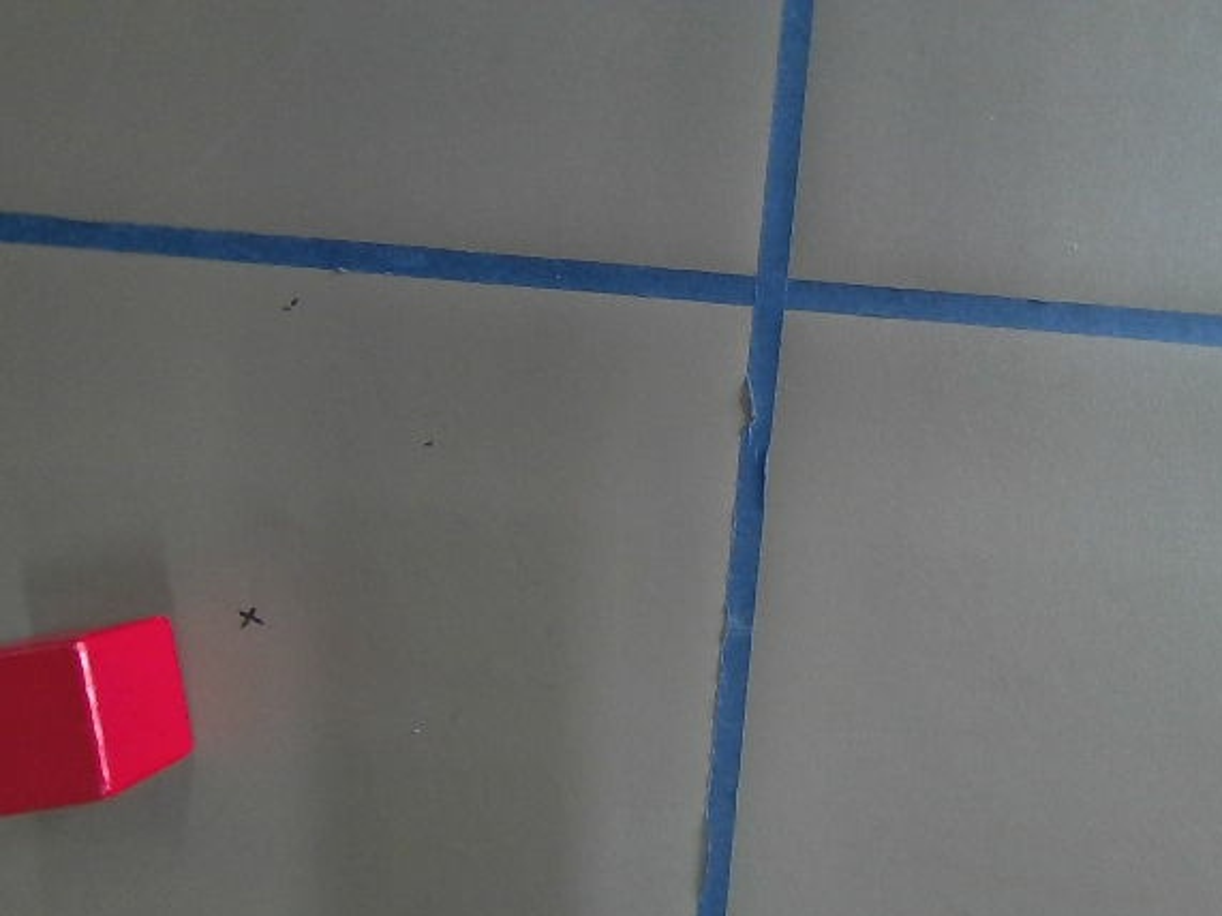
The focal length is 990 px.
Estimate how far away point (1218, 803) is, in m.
0.34
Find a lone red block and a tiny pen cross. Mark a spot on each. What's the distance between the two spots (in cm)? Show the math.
Lone red block: pixel (86, 718), depth ~ 29.6 cm
Tiny pen cross: pixel (251, 619), depth ~ 34.2 cm
Offset in the image plane ~ 3.9 cm
Depth offset = 34.2 - 29.6 = 4.6 cm
Distance = sqrt(offset in the image plane**2 + depth offset**2) = sqrt(3.9**2 + 4.6**2) = 6.0 cm
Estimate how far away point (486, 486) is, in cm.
33.8
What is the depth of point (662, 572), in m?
0.34
